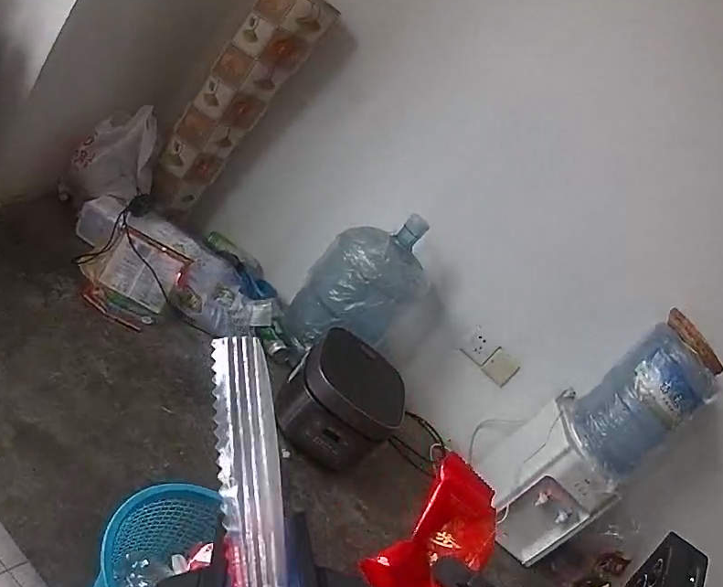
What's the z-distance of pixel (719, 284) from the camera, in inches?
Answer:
55.2 in
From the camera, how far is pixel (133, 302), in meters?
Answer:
1.169 m
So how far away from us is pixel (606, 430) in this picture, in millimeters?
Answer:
1357 mm
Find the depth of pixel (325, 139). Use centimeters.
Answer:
154.3 cm
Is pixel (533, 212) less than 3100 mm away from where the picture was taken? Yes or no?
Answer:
yes
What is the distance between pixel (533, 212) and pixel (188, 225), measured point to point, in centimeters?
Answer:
99.6 cm
